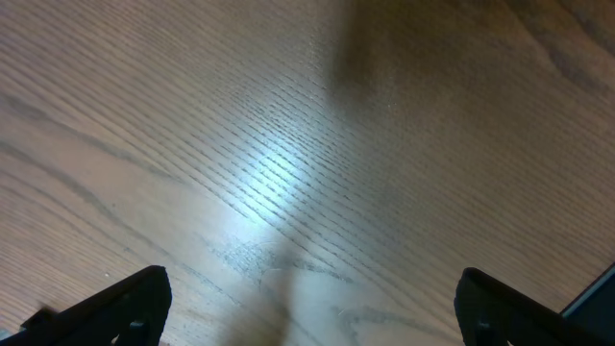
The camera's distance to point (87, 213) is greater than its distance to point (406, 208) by 0.043 meters.
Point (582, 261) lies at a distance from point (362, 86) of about 0.184 meters.
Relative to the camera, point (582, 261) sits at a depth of 0.202 meters.
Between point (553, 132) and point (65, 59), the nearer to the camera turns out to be point (553, 132).
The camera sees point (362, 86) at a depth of 0.187 meters.
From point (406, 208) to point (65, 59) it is 0.251 meters.
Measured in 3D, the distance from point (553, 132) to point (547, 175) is 0.027 meters.
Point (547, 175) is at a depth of 0.188 meters.
